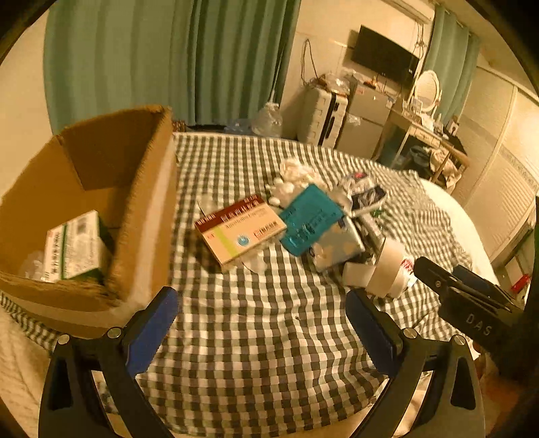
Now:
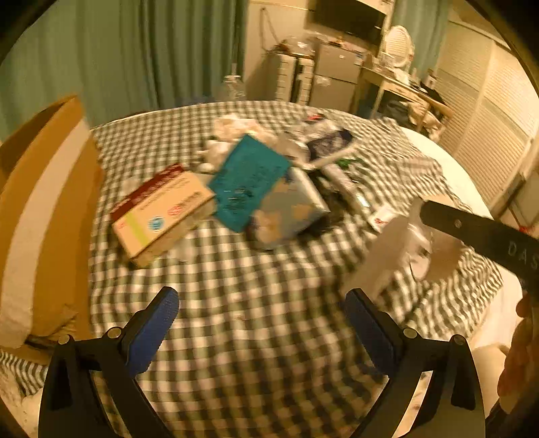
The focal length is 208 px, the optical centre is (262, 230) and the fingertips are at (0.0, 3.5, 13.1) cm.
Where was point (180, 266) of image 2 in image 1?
[252, 275]
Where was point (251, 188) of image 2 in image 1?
[313, 225]
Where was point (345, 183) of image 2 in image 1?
[375, 230]
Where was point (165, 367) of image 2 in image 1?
[238, 351]
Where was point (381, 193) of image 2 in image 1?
[399, 239]
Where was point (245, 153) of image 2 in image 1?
[310, 197]
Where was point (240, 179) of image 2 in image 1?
[305, 217]
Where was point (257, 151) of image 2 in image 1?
[319, 198]
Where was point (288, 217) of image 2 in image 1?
[338, 251]
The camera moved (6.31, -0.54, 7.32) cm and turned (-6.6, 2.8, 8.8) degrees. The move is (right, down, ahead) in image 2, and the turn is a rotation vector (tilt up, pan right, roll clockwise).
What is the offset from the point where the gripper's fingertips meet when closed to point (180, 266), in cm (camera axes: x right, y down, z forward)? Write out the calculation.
In image 1: (252, 275)
Lens distortion: too large to triangulate
Depth ≈ 18.9 cm
Right of the camera ≈ -8.0 cm
Down from the camera ≈ 3.5 cm
Offset = (right, down, depth) - fingertips = (-8.0, 3.5, 18.9) - (0.0, 3.5, 13.1) = (-8.0, 0.0, 5.8) cm
If I closed now, would that point be between the fingertips? no
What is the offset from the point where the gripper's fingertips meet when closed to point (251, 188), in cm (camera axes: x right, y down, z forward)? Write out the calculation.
In image 1: (313, 225)
Lens distortion: small
Without the rotation = (313, 225) rotated by (6.6, -2.8, -8.8) degrees = (300, 194)
Shift in x = 300 - 251 = 49 px
Pixels from centre = 300 - 262 = 38 px
Depth = (focal length · move right - pixels from centre · move ahead) / shift = (208 · 6.31 - 38 · 7.32) / 49 = (1312.48 - 278.16) / 49 = 1034.32 / 49 = 21.1 cm
Right of the camera = (x - centre x) · depth / focal length = (251 - 262) · 21.1 / 208 = -1.1 cm
Down from the camera = (y - centre y) · depth / focal length = (188 - 230) · 21.1 / 208 = -4.3 cm
Offset = (right, down, depth) - fingertips = (-1.1, -4.3, 21.1) - (0.0, 3.5, 13.1) = (-1.1, -7.8, 8.0) cm
If I closed now, would that point be between the fingertips? no
